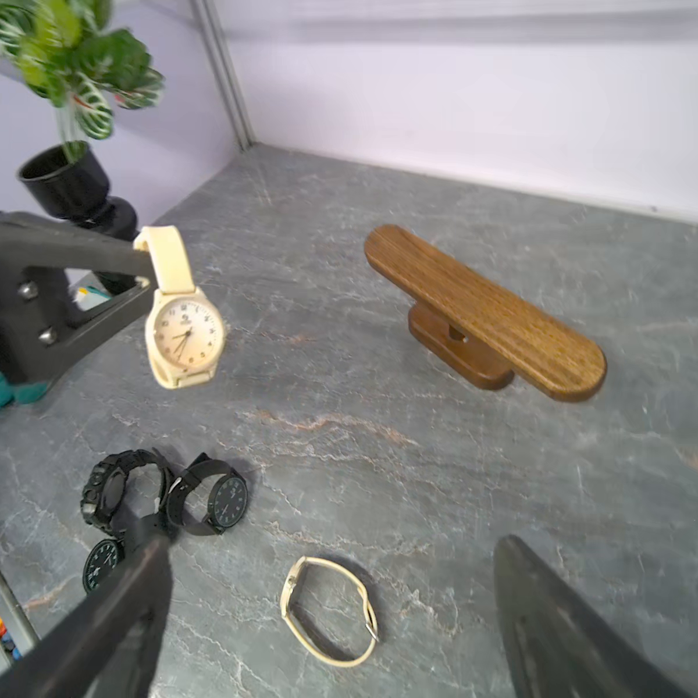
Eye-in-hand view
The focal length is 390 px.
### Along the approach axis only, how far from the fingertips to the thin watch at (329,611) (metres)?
0.118

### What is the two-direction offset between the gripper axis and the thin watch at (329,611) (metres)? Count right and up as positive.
-0.001, -0.217

